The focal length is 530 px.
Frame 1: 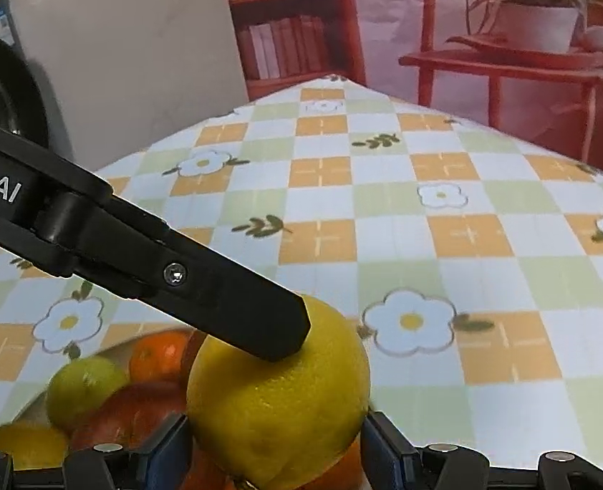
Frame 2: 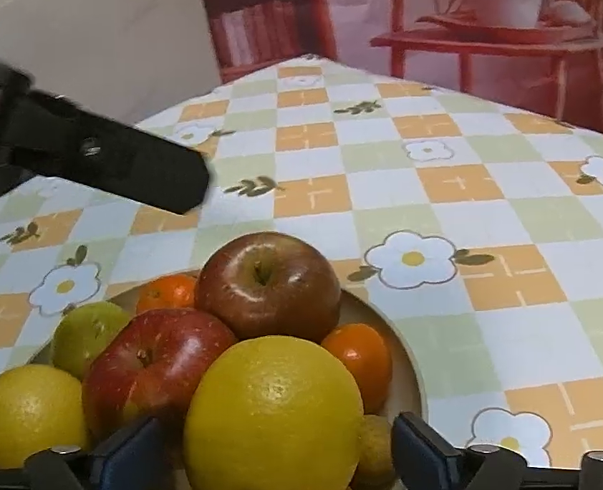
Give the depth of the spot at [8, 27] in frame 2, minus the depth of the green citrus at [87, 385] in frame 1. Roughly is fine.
91 centimetres
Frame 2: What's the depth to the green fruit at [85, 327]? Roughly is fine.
24 centimetres
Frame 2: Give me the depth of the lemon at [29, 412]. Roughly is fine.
18 centimetres
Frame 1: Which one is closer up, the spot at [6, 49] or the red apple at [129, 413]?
the red apple at [129, 413]
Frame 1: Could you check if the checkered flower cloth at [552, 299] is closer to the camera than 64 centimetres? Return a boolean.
true
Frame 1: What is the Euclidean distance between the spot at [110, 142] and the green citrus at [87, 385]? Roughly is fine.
125 centimetres
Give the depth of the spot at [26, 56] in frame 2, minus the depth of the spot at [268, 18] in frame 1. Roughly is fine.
34 centimetres
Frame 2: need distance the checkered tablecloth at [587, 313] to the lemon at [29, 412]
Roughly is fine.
27 centimetres
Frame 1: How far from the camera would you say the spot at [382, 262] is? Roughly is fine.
36 centimetres
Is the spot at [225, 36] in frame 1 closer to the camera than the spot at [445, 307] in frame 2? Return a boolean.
false
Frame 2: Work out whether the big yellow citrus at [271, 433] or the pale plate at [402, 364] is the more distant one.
the pale plate
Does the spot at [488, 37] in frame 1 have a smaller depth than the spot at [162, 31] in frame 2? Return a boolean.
true
